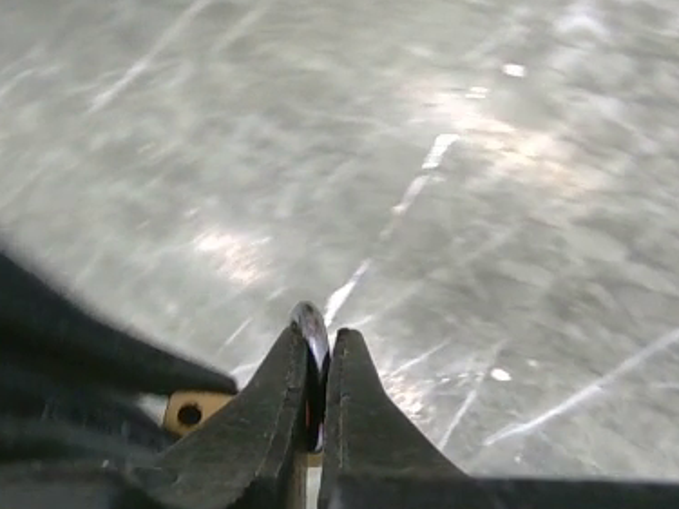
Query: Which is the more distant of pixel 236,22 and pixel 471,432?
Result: Pixel 236,22.
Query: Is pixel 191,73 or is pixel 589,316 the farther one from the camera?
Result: Pixel 191,73.
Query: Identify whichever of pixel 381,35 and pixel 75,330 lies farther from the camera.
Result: Pixel 381,35.
